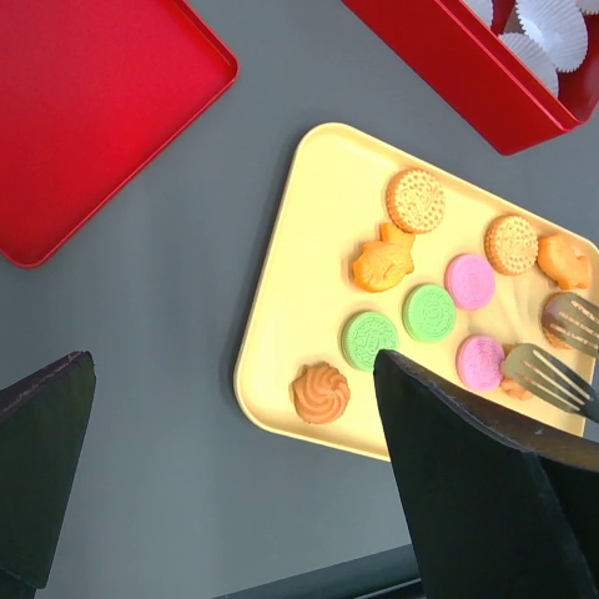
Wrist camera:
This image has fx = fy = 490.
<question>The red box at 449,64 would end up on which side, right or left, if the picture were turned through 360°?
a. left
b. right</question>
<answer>b</answer>
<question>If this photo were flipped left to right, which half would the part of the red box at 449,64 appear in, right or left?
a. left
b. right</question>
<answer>a</answer>
